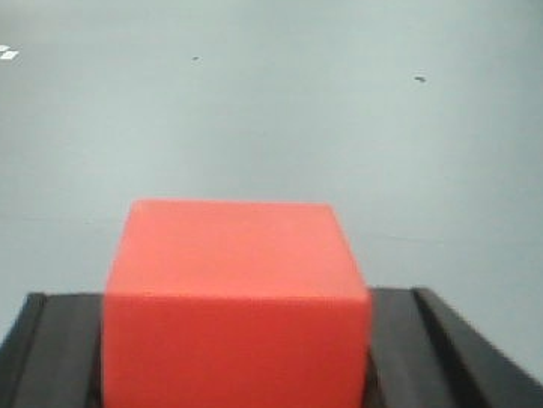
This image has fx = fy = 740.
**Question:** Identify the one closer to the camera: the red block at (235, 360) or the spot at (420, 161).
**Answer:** The red block at (235, 360).

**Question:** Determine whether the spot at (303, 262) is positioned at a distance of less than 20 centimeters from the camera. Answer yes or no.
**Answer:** Yes.

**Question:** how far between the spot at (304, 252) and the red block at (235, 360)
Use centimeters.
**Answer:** About 1.8 centimeters.

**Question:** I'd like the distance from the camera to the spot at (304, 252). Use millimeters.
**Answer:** About 109 millimeters.

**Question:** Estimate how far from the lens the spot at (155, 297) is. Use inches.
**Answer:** About 4.0 inches.

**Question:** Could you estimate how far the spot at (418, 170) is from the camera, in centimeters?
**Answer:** About 180.4 centimeters.

